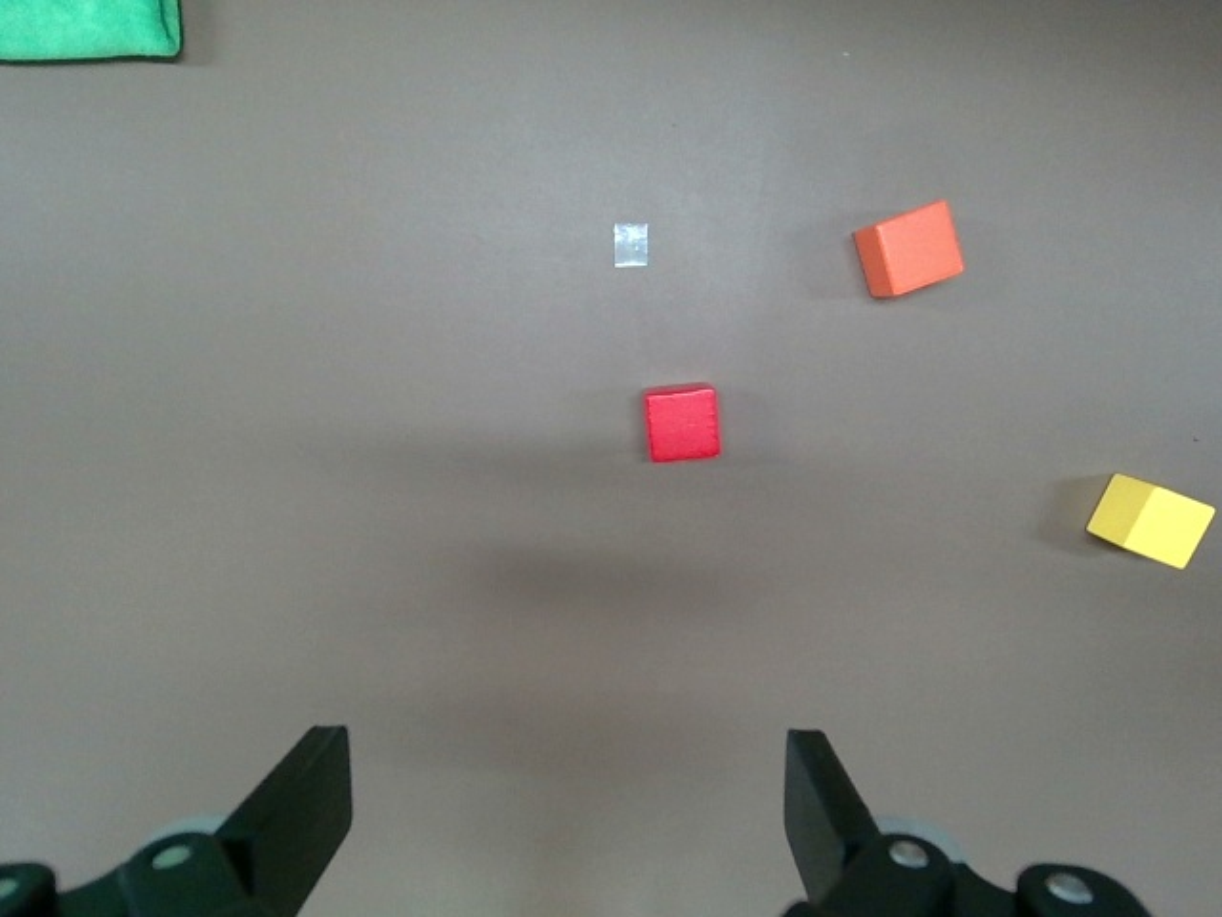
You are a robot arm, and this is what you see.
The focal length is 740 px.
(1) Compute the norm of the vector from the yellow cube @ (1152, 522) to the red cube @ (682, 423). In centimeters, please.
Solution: ~33.8 centimeters.
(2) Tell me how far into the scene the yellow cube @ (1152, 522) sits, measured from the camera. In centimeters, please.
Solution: ~51.6 centimeters.
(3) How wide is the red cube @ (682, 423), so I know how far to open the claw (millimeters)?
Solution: ~52 millimeters.
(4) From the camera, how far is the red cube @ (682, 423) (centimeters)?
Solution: ~52.0 centimeters.
